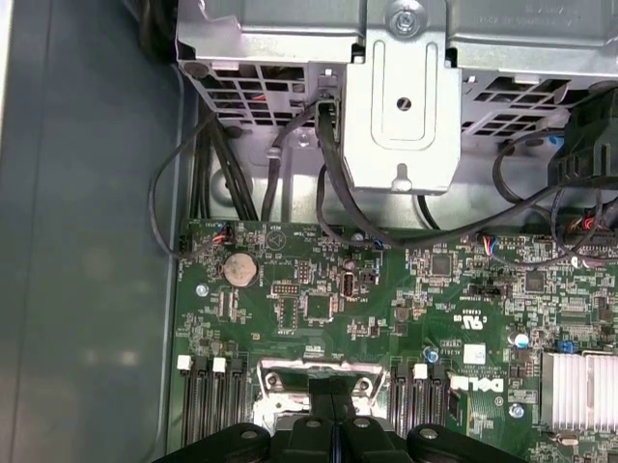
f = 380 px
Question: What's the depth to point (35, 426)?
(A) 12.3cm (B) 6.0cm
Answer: (A) 12.3cm

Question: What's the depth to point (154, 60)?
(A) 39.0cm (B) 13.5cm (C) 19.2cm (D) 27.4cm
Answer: (C) 19.2cm

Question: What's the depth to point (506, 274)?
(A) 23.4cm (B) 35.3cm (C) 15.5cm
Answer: (A) 23.4cm

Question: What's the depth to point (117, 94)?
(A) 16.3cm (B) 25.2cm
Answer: (A) 16.3cm

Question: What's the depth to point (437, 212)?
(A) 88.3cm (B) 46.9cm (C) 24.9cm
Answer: (C) 24.9cm

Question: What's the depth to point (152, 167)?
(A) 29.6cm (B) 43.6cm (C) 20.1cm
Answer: (C) 20.1cm

